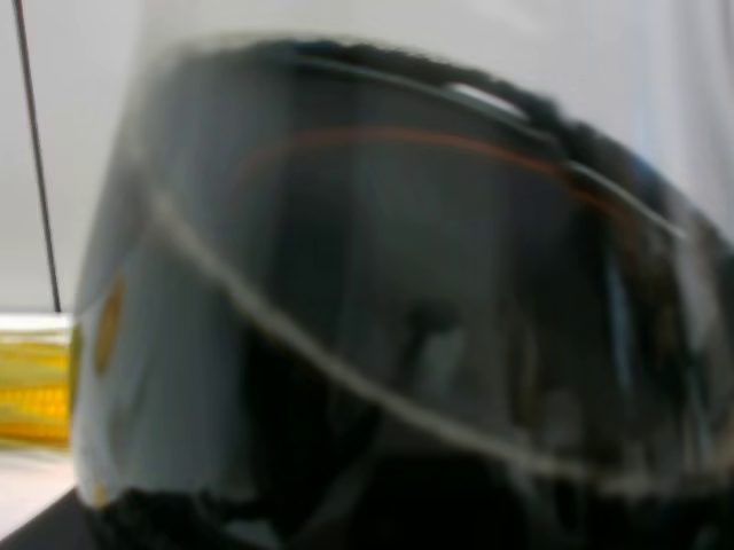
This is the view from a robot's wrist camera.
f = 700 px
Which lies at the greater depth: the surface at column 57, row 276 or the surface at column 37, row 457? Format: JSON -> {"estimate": "surface at column 57, row 276"}
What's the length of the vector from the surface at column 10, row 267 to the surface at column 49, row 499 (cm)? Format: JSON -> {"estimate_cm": 12.0}
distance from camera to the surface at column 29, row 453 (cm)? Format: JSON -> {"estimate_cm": 31.5}
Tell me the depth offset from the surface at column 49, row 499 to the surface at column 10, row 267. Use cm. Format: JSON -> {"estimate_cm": 5.3}
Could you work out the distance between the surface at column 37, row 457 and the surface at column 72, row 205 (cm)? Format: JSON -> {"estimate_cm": 11.7}
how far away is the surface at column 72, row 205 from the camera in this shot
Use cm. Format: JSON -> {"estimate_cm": 33.7}
